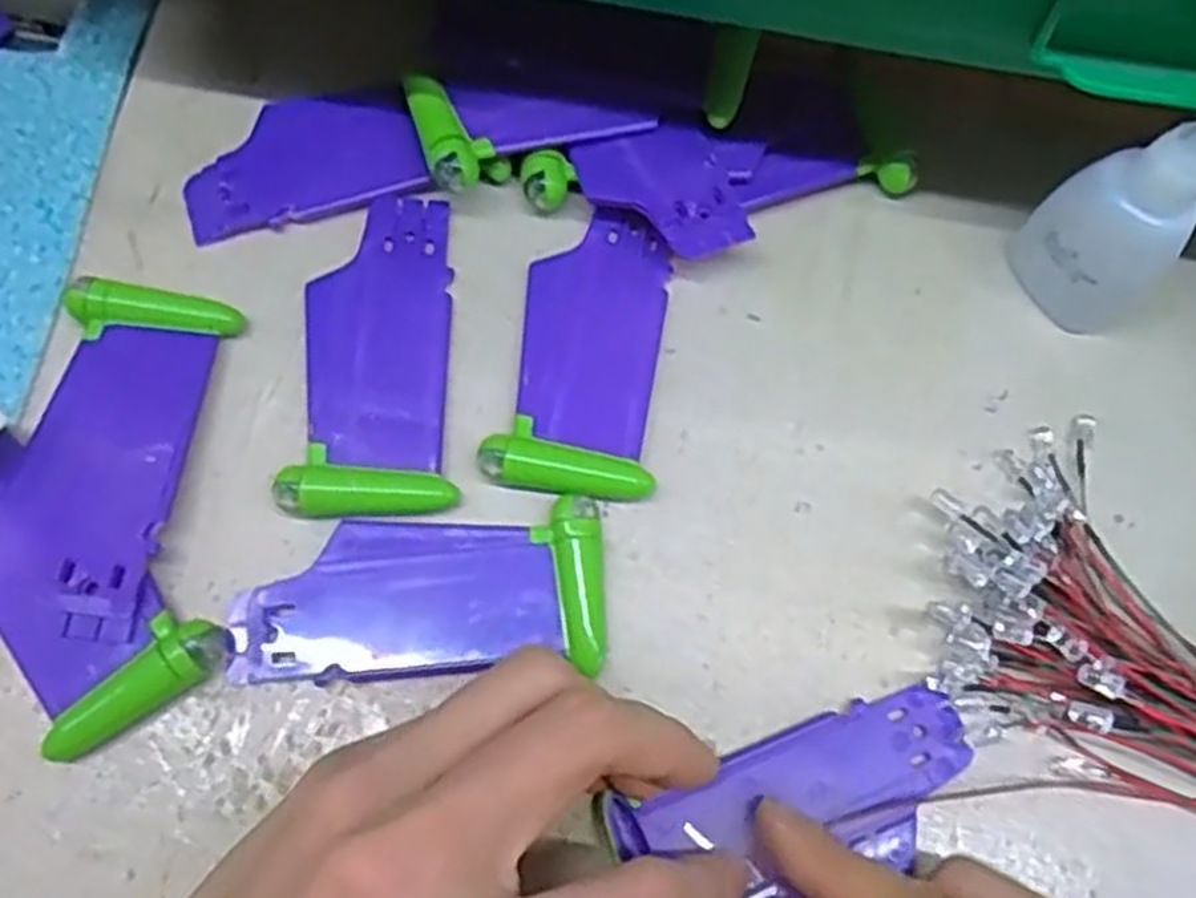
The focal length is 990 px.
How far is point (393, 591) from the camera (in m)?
0.238
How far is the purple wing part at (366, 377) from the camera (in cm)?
26.1
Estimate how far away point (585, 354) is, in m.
0.261
